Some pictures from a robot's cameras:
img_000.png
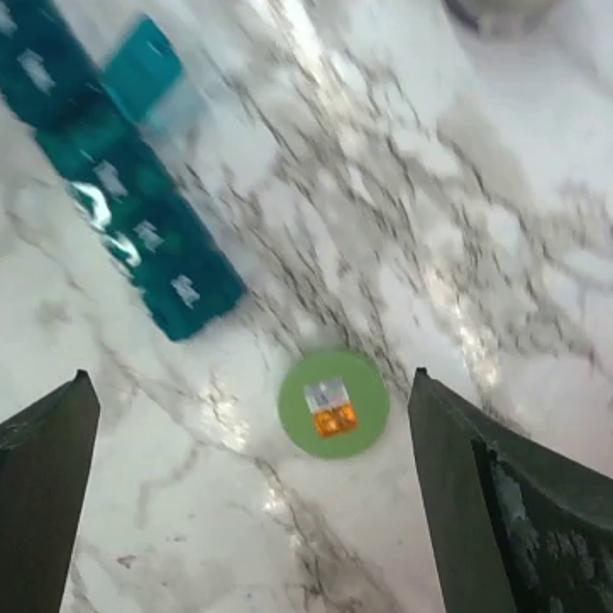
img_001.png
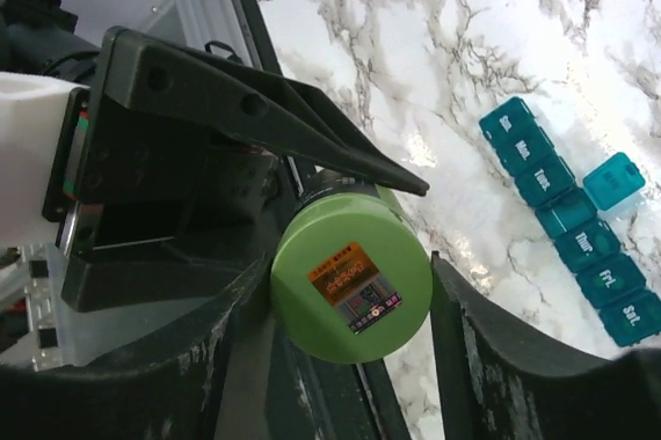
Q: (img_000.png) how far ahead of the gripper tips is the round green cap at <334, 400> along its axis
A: 7.8 cm
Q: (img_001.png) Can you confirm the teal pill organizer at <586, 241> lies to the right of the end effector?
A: yes
